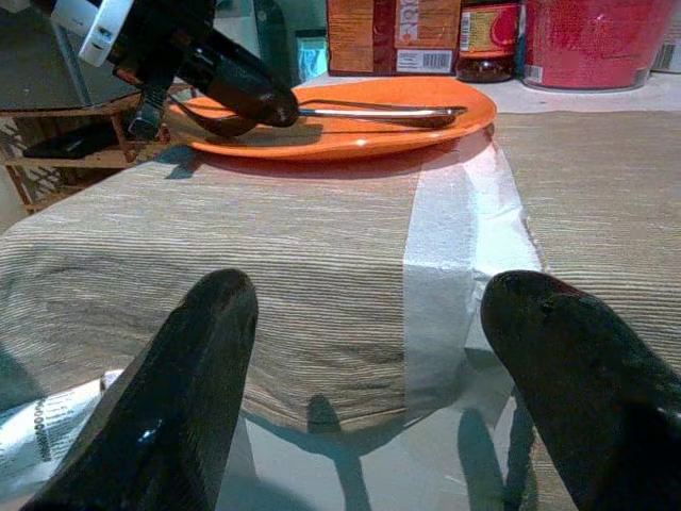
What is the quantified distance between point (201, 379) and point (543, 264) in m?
0.12

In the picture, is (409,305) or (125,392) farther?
(409,305)

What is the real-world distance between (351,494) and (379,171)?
0.20m

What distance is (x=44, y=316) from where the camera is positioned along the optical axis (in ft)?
0.68

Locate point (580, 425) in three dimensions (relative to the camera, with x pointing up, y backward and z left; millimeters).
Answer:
(-28, -70, -39)

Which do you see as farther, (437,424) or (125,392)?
(437,424)

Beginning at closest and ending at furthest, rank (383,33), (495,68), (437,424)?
(437,424), (495,68), (383,33)

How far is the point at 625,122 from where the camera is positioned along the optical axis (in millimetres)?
289

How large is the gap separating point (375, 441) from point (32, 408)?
18.4 cm

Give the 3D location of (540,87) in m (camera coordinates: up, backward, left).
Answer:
(0.161, -0.417, -0.194)

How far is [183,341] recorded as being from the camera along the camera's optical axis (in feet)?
0.23

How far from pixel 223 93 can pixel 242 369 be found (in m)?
0.18

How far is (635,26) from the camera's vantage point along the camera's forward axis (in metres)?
0.36

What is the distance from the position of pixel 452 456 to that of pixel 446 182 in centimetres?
14.1

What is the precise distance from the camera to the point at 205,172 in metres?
0.24

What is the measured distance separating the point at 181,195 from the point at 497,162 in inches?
6.56

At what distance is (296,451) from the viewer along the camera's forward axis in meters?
0.26

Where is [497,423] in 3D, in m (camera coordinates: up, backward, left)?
(-0.078, -0.197, -0.072)

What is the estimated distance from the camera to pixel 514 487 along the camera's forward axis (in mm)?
218

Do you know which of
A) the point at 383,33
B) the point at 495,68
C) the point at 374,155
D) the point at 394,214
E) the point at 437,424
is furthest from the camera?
the point at 383,33

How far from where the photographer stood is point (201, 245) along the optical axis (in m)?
0.17

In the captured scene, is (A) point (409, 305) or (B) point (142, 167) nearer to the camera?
(A) point (409, 305)

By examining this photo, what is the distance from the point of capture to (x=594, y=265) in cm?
13.9
